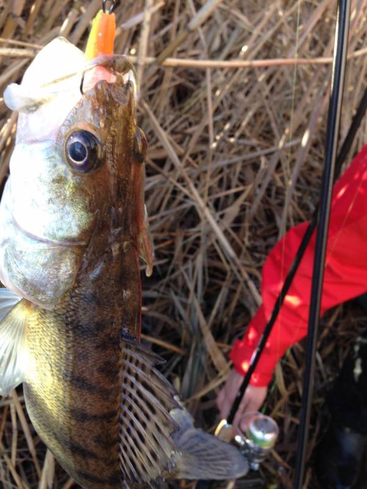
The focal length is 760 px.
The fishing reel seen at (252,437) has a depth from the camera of 1.20 meters.
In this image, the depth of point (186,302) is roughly 1.71 meters.
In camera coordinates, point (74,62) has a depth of 0.79 meters.
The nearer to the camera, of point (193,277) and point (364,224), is point (364,224).
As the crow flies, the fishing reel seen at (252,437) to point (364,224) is 0.39 meters.
